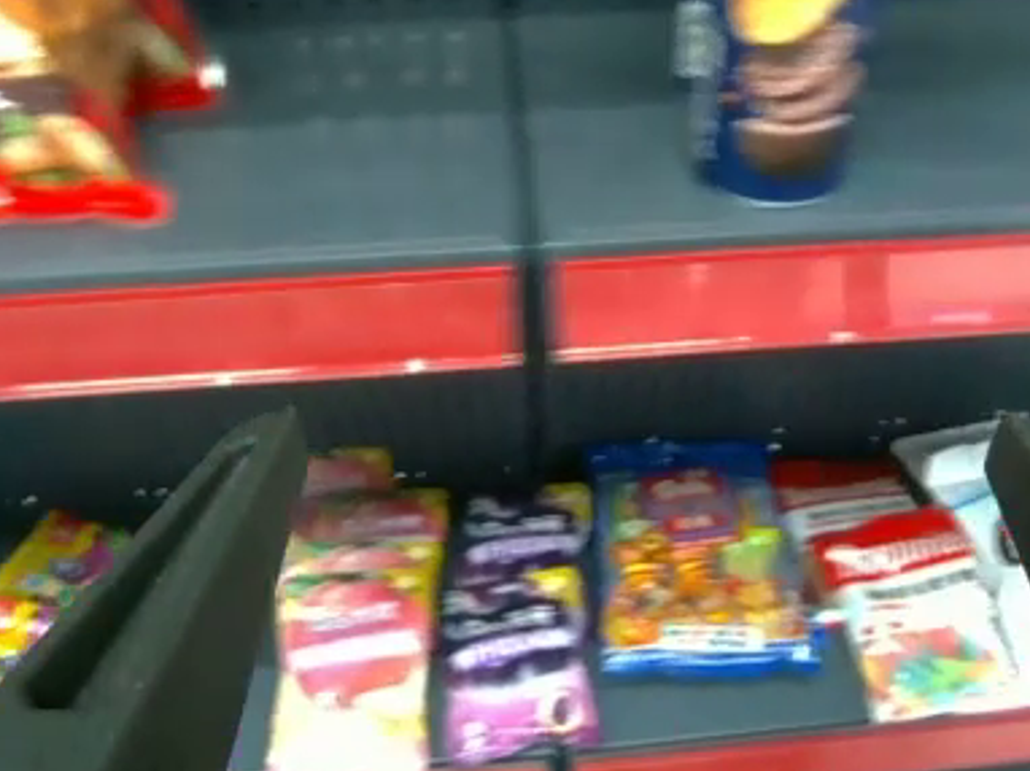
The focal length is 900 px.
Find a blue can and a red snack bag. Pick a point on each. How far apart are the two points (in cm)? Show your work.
Blue can: at (777, 87), depth ≈ 35.2 cm
Red snack bag: at (896, 562), depth ≈ 73.3 cm
Gap across the image ≈ 28.7 cm
Depth gap = 73.3 − 35.2 = 38.1 cm
Total distance = √(gap across the image² + depth gap²) = √(28.7² + 38.1²) = 47.7 cm
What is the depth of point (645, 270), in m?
0.365
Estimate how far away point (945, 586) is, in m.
0.722
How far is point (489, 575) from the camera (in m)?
0.758
